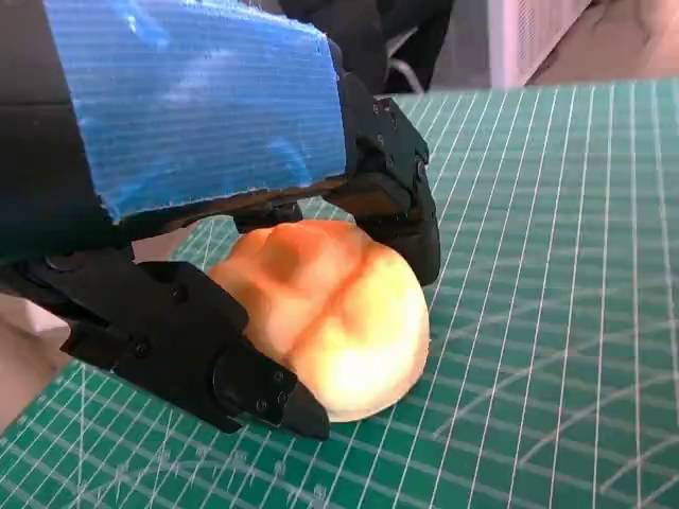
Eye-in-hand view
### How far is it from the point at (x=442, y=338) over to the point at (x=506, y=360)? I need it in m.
Estimated: 0.023 m.

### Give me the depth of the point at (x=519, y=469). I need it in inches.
Approximately 4.7 in.

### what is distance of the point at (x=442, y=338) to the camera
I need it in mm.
156 mm.

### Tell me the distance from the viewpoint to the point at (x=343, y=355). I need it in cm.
Roughly 12.1 cm.

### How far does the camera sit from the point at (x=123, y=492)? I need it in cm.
I'd estimate 14.5 cm.

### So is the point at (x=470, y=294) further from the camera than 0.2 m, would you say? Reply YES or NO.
NO.

